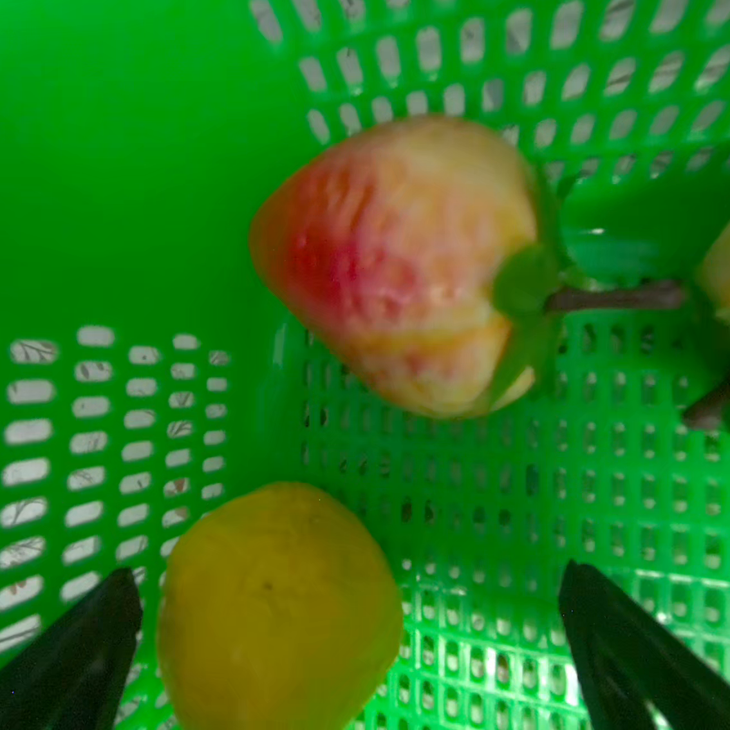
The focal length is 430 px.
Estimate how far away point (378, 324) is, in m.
0.071
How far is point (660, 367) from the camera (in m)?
0.109
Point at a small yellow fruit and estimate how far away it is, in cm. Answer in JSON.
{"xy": [277, 600], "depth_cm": 8.8}
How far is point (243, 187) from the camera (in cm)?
10.2
